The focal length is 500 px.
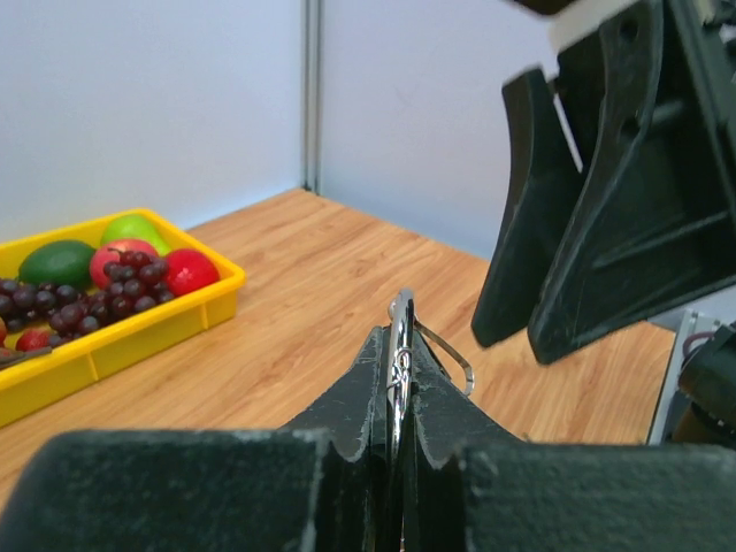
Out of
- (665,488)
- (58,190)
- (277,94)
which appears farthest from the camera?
(277,94)

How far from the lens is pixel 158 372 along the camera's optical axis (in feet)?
1.77

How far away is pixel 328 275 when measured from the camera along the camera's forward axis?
0.73 metres

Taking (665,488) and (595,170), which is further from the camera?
(595,170)

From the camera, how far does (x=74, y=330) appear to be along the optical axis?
51.7cm

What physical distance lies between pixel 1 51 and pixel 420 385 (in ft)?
2.23

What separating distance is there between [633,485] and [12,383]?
0.53 meters

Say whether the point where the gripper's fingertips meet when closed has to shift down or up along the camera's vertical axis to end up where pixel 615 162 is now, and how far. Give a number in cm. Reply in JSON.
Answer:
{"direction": "up", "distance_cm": 5.6}

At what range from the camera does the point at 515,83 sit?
0.22m

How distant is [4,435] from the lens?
0.46m

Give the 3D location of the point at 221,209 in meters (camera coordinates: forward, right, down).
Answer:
(0.889, -0.255, -0.116)

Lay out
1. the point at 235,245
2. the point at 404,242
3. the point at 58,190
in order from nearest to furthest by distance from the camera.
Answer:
the point at 58,190
the point at 235,245
the point at 404,242

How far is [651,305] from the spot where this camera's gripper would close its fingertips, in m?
0.09

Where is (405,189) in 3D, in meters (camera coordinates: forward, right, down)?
(0.925, 0.071, -0.161)

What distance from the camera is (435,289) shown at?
0.72 meters

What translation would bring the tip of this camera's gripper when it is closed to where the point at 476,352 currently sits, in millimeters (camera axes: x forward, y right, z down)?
(453, 126, 75)

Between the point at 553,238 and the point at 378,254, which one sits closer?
the point at 553,238

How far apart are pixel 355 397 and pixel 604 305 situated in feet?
0.36

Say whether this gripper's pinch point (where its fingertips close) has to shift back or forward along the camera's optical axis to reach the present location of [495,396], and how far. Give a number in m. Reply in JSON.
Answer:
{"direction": "forward", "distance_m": 0.390}

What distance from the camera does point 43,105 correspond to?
61.7 centimetres

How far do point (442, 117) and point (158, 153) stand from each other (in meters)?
0.45

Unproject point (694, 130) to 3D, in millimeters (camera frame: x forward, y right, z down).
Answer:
(157, 108, -48)

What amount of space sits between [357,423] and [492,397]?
49.3 centimetres

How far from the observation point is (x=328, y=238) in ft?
2.70

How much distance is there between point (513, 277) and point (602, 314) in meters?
0.04

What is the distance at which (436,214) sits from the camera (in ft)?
2.97

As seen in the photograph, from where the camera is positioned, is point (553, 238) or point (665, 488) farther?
point (553, 238)
